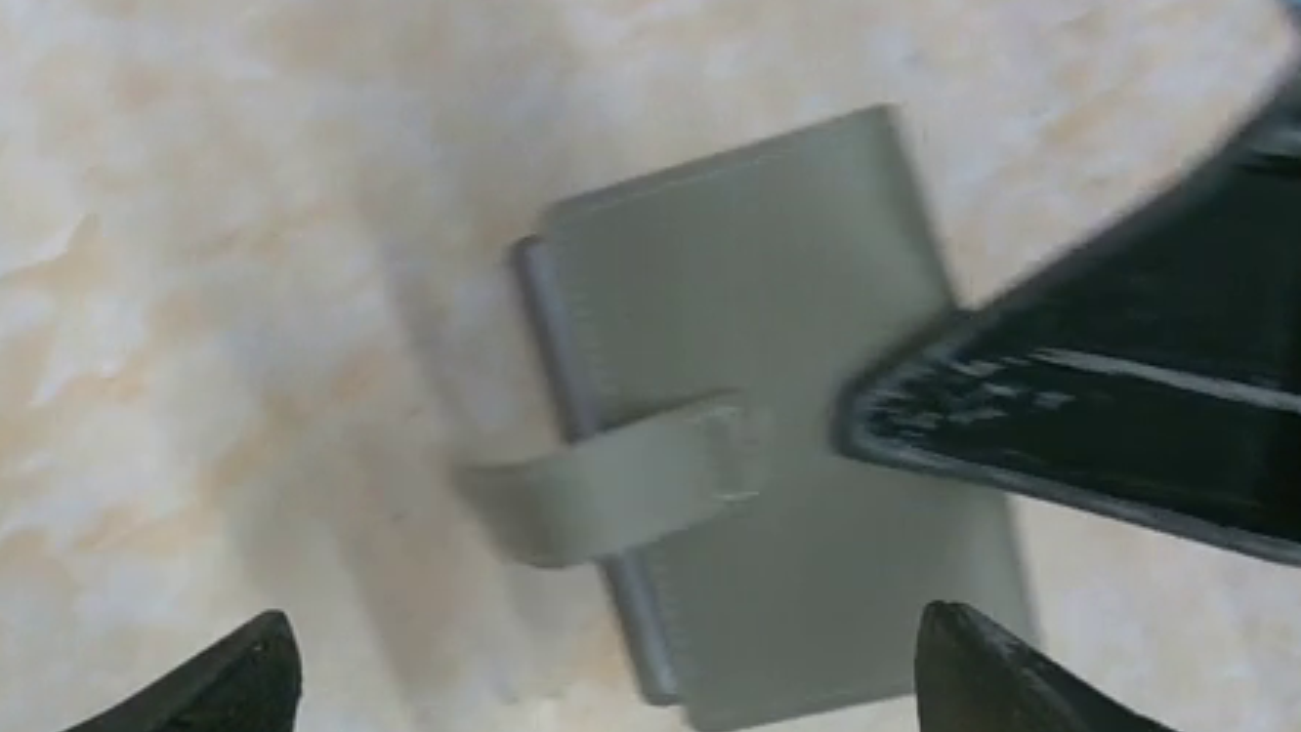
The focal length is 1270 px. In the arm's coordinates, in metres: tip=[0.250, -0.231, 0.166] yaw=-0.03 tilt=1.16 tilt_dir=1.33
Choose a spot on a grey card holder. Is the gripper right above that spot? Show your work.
Grey card holder: pixel (736, 273)
Where the gripper would land: (311, 706)
Gap right in the image ≈ 0.044 m
Gap up in the image ≈ 0.070 m
Image right, in the arm's axes = (cos(yaw), sin(yaw)) = (cos(-0.03), sin(-0.03)) = (1.000, -0.030)
Image up, in the arm's axes = (-sin(yaw), cos(yaw)) = (0.030, 1.000)
Move = gap right × image right + gap up × image up = 0.044 × (1.000, -0.030) + 0.070 × (0.030, 1.000) = (0.046, 0.069) m
Target = tip + move = (0.250, -0.231) + (0.046, 0.069) = (0.296, -0.162) m
Distance to move = √(0.046² + 0.069²) = 0.083 m
Lined up (within 0.02 m)? 0.083 ≥ 0.02, so no
